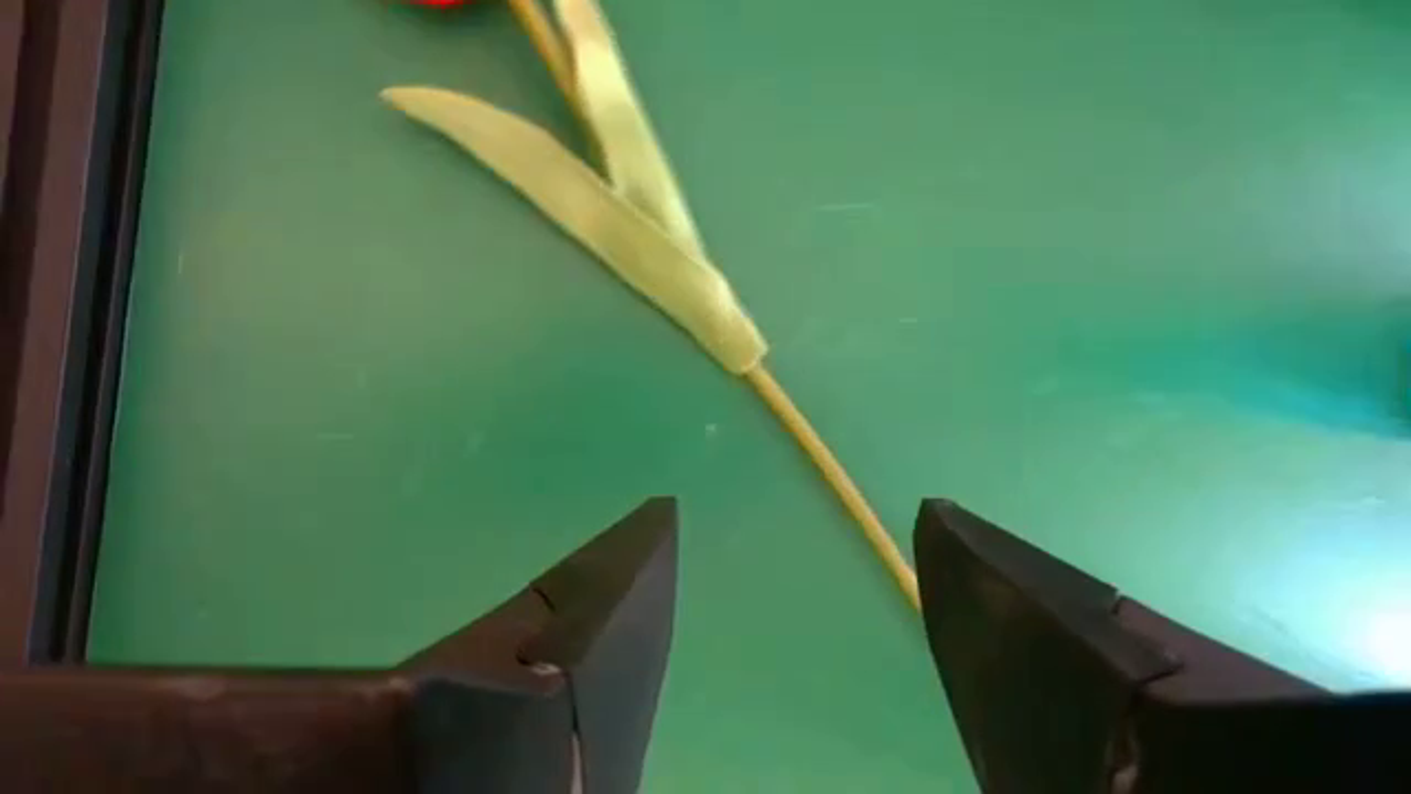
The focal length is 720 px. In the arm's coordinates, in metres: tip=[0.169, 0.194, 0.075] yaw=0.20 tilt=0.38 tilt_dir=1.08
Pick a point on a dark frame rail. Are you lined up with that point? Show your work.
Dark frame rail: pixel (54, 331)
Spot straight below the gripper: (674, 459)
Offset right in the image ≈ -0.138 m
Offset up in the image ≈ 0.033 m
Image right, in the arm's axes = (cos(yaw), sin(yaw)) = (cos(0.20), sin(0.20)) = (0.980, 0.199)
Image up, in the arm's axes = (-sin(yaw), cos(yaw)) = (-0.199, 0.980)
Move = offset right · image right + offset up · image up = -0.138 · (0.980, 0.199) + 0.033 · (-0.199, 0.980) = (-0.142, 0.005) m
New position = tip + move = (0.169, 0.194) + (-0.142, 0.005) = (0.027, 0.199) m
Length of the move = √((-0.142)² + 0.005²) = 0.142 m
Lined up (within 0.02 m)? 0.142 ≥ 0.02, so no
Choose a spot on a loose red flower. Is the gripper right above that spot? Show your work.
Loose red flower: pixel (660, 243)
Spot straight below the gripper: (674, 459)
Offset right in the image ≈ -0.005 m
Offset up in the image ≈ 0.055 m
Image right, in the arm's axes = (cos(yaw), sin(yaw)) = (cos(0.20), sin(0.20)) = (0.980, 0.199)
Image up, in the arm's axes = (-sin(yaw), cos(yaw)) = (-0.199, 0.980)
Move = offset right · image right + offset up · image up = -0.005 · (0.980, 0.199) + 0.055 · (-0.199, 0.980) = (-0.016, 0.053) m
New position = tip + move = (0.169, 0.194) + (-0.016, 0.053) = (0.153, 0.247) m
Length of the move = √((-0.016)² + 0.053²) = 0.055 m
Lined up (within 0.02 m)? 0.055 ≥ 0.02, so no
